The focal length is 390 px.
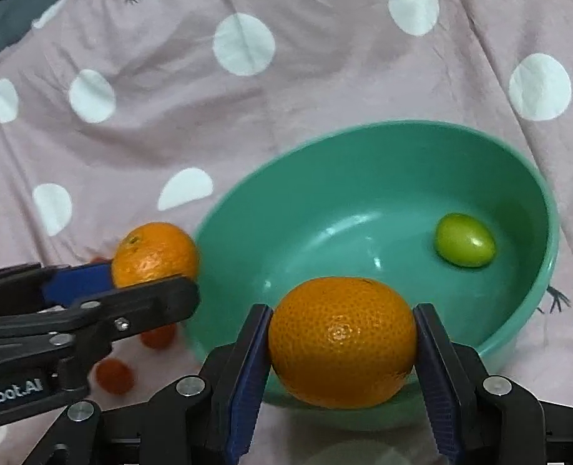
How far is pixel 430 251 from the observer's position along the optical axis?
25.5 centimetres

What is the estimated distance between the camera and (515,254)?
204mm

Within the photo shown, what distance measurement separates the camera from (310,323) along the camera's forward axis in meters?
0.102

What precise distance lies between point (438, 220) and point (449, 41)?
0.758ft

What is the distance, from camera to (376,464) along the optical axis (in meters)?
0.165

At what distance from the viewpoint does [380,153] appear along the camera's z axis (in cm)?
26.8

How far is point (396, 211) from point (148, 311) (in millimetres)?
203

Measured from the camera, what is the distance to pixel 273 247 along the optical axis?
0.282 metres

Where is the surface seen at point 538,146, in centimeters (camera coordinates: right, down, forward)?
(22.0, -7.5, 28.0)

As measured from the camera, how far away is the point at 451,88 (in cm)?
35.7

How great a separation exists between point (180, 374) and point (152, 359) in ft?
0.142

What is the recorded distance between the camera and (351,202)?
0.289 meters

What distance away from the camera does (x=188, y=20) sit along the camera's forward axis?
0.368 meters

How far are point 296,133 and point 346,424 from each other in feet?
1.071

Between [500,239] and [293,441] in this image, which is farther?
[500,239]

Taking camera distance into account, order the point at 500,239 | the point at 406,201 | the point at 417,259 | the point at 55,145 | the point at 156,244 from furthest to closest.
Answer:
the point at 55,145, the point at 406,201, the point at 417,259, the point at 500,239, the point at 156,244

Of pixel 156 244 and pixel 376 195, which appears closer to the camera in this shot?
pixel 156 244

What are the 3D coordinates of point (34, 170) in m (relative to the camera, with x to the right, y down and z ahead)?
(-0.351, -0.078, 0.443)

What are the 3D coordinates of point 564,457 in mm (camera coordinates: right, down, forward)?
(58, 51, 57)

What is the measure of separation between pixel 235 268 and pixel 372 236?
104 mm

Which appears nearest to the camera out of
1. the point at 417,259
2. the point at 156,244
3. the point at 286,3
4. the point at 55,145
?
the point at 156,244

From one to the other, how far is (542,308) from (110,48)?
49.1cm

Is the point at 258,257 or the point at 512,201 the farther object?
the point at 258,257
